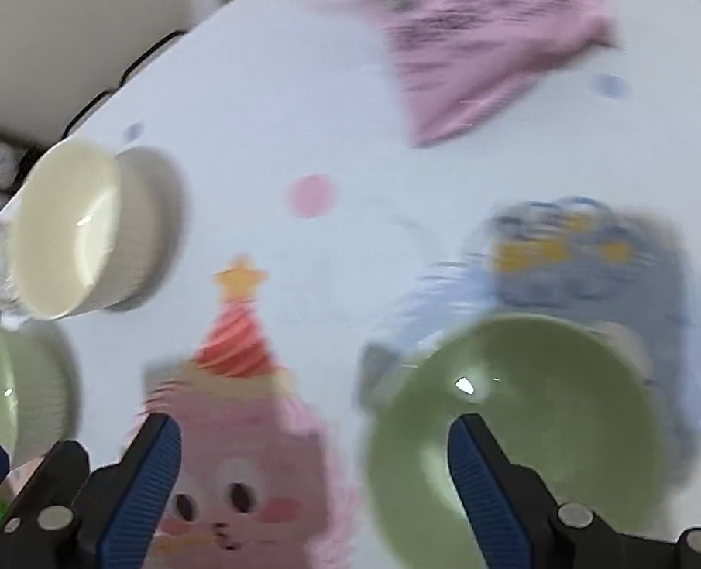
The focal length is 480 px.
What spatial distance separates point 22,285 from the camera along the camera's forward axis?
0.837 feet

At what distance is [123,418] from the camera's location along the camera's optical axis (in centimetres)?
28.4

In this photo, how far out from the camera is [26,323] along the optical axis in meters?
0.330

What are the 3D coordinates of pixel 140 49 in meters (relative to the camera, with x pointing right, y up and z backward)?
(-0.457, 0.533, -0.898)

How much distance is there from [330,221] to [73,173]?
181mm

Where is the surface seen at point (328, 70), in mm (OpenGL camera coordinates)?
(-11, 123, -254)

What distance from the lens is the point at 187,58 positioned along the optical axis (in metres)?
0.291

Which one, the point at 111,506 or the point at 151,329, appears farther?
the point at 151,329

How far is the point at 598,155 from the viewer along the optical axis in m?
0.203

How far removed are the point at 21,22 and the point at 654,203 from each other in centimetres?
99.7

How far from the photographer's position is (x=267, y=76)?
0.876ft

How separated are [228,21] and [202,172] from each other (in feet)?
0.366

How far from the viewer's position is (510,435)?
0.198 m

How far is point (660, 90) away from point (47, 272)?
0.387m

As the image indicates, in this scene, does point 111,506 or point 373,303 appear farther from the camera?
point 373,303

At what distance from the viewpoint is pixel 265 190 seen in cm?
26.1

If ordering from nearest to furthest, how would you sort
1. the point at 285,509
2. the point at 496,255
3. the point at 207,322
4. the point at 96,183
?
the point at 496,255 → the point at 285,509 → the point at 207,322 → the point at 96,183

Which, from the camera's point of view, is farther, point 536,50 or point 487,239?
point 487,239

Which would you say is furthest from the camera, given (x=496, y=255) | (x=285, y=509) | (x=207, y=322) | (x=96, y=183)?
(x=96, y=183)

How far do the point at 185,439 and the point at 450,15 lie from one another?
26.6 centimetres

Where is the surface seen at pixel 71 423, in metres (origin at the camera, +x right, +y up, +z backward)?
(-0.207, -0.103, -0.302)

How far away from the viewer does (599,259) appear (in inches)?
7.89

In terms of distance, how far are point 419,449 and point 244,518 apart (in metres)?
0.118
